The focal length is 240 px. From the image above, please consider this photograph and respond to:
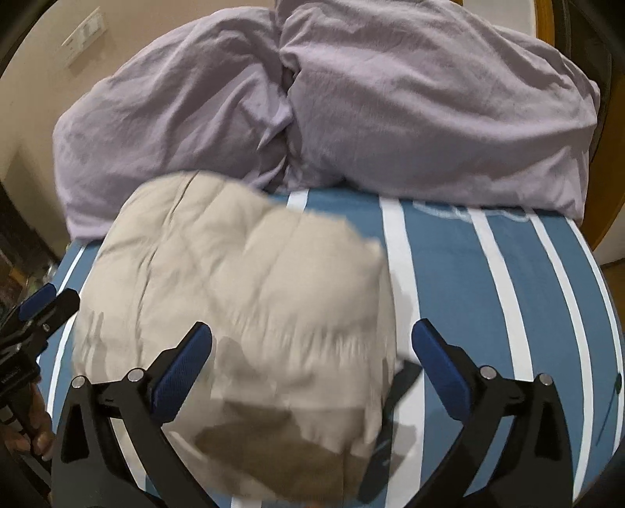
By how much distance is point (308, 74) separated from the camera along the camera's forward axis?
22.9 centimetres

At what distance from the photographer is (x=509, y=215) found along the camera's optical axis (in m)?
0.296

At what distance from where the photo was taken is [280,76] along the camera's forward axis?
11.44 inches

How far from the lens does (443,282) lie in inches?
9.69

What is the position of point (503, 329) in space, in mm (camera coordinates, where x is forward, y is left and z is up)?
(199, -217, -85)

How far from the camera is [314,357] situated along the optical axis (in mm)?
118

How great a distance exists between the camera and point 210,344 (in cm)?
10.5

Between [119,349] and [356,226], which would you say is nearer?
[119,349]

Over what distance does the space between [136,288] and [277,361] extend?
109 mm

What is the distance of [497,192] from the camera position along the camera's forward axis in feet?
0.882

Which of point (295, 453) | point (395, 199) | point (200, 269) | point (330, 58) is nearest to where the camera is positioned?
point (295, 453)

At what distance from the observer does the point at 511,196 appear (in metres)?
0.267

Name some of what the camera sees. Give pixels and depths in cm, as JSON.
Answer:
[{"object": "blue striped sheet", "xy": [461, 297], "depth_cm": 23.2}]

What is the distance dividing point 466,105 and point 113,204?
0.589 meters

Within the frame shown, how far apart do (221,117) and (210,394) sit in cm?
32.6

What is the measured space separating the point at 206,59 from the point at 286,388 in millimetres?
372

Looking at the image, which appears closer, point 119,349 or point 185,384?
point 185,384

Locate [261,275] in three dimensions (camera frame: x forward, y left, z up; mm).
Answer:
(135, 29, -12)
